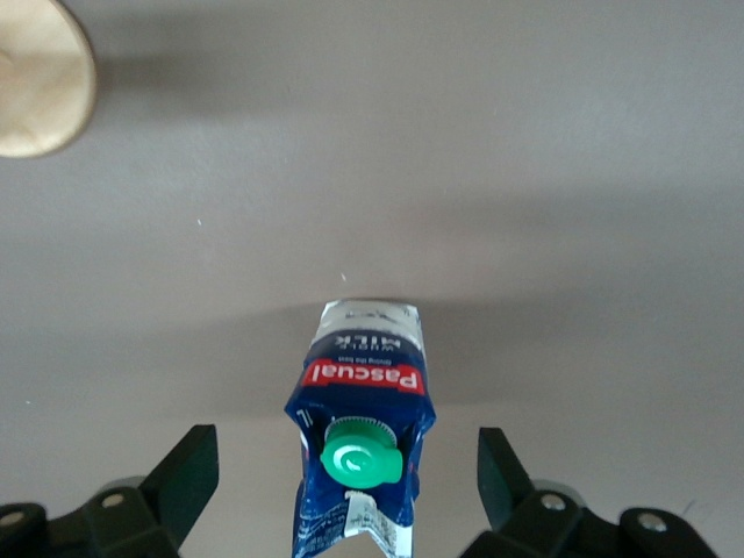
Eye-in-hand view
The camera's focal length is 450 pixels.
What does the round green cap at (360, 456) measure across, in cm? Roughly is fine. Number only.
3
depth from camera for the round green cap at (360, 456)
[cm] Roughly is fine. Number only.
19
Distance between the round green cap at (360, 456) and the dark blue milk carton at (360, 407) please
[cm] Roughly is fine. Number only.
2
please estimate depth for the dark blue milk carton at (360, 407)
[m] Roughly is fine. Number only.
0.20
